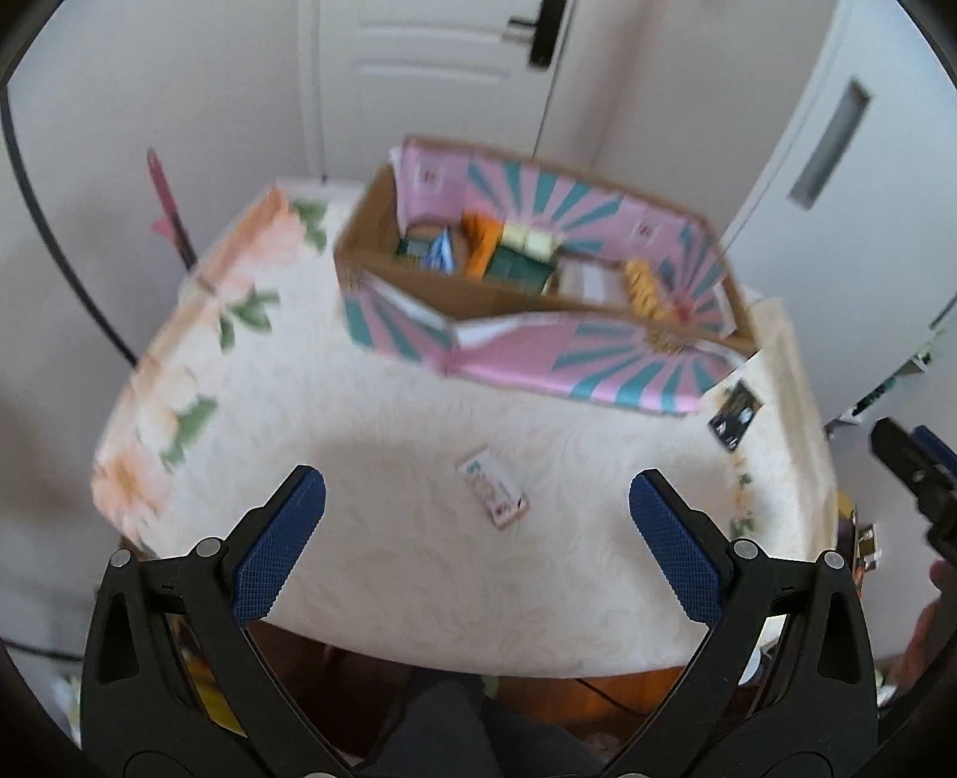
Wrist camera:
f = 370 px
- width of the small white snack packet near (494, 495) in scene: 2.9 cm
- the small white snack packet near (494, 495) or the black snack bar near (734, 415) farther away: the black snack bar
